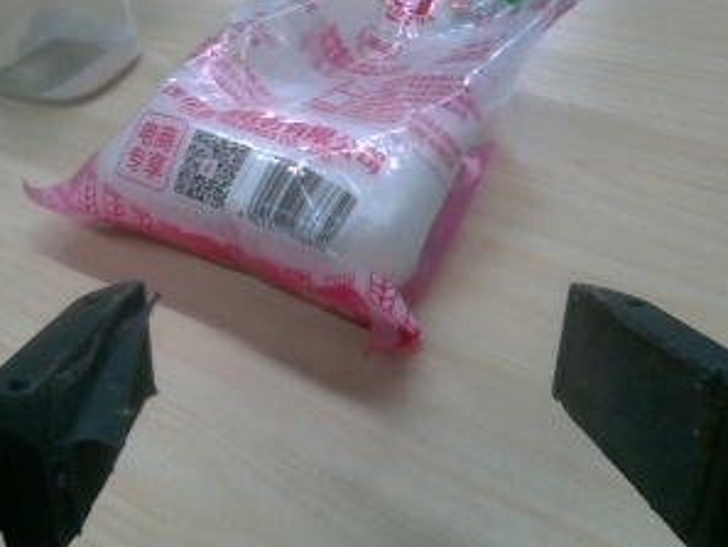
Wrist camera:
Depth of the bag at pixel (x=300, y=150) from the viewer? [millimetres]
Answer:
about 159 mm
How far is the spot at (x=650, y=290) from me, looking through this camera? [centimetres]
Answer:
about 19.5 cm
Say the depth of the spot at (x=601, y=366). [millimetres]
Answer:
about 77 mm
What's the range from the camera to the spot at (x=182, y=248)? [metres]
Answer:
about 0.195 m
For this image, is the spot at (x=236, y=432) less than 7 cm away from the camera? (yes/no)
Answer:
no
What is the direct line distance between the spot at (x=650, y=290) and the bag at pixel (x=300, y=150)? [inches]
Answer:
about 5.1 in
